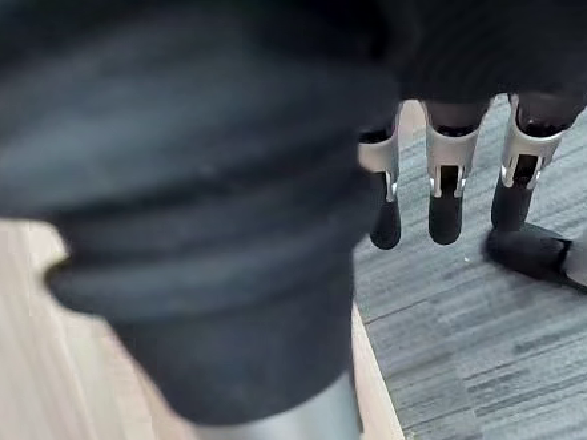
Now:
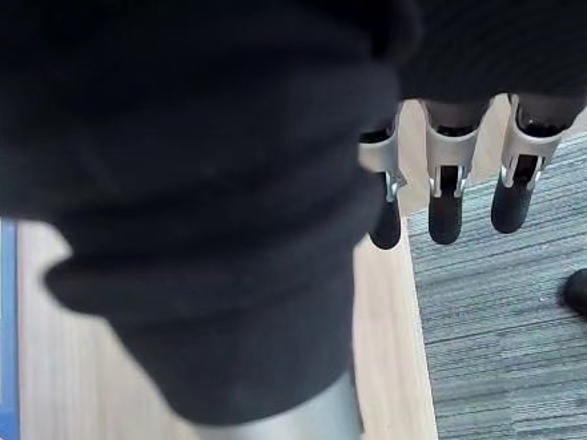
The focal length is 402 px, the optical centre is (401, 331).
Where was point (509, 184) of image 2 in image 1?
on the gripper
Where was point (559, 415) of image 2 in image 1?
[501, 365]
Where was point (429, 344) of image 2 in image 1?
[369, 324]
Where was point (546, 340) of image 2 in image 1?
[477, 298]
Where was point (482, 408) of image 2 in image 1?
[430, 374]
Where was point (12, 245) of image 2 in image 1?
out of view
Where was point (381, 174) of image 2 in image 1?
on the gripper
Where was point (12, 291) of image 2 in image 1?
out of view
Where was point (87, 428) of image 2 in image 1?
out of view
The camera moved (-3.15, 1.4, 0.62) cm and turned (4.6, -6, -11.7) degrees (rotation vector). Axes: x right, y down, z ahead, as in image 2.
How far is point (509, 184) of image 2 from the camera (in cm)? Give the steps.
In image 1: it moves with the camera, so can't triangulate
Depth by eye ~ 14.6 cm
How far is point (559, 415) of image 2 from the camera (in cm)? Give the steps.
In image 1: (501, 365)
Lens distortion: small
Without the rotation = (501, 365) rotated by (-4.6, 6, 11.7) degrees = (535, 424)
Parallax in x = 535 - 559 = -24 px
Pixels from centre = 535 - 401 = 134 px
Depth = (focal length * move right - pixels from centre * move ahead) / parallax = (402 * (-3.15) - 134 * 0.62) / (-24) = (-1266.3 - 83.08) / (-24) = -1349.38 / (-24) = 56.2 cm
